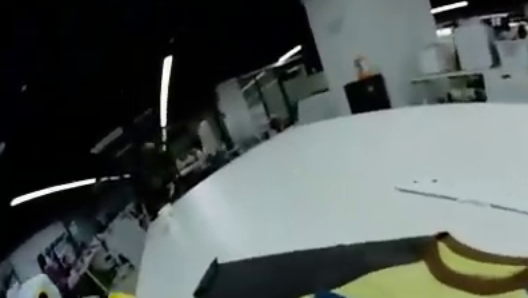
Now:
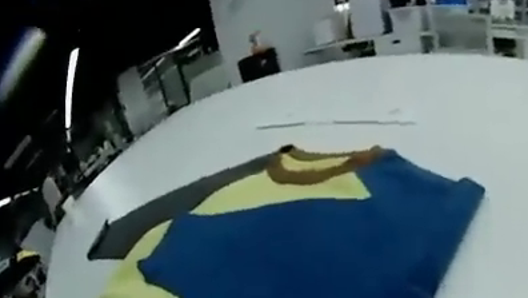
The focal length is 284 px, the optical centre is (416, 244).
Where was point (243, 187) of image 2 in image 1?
[399, 277]
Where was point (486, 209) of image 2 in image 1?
out of view
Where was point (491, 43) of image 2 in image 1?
out of view
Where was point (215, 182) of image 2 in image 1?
[361, 258]
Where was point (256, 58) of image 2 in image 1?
[363, 83]
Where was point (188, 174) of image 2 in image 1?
[318, 230]
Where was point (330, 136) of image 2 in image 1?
[485, 225]
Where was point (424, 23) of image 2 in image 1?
out of view
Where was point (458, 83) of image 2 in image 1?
out of view
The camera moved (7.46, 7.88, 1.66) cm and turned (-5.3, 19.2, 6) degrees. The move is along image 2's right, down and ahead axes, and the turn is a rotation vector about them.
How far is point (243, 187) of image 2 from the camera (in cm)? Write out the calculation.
Match in image 1: (399, 277)
Lens distortion: too large to triangulate
Estimated depth ≈ 26.3 cm
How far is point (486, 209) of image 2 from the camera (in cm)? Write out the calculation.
Match in image 1: out of view, so can't triangulate
Estimated depth ≈ 20.9 cm
